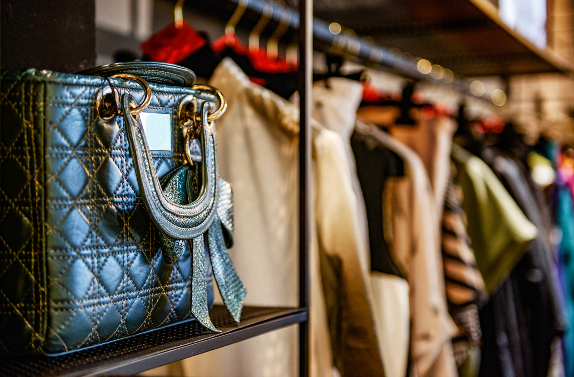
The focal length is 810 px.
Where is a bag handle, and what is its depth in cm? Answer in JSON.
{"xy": [154, 191], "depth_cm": 62.2}
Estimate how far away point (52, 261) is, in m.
0.605
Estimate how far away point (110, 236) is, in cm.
62.5
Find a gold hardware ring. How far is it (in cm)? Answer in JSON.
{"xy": [145, 90], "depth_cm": 63.0}
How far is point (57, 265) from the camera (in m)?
0.606
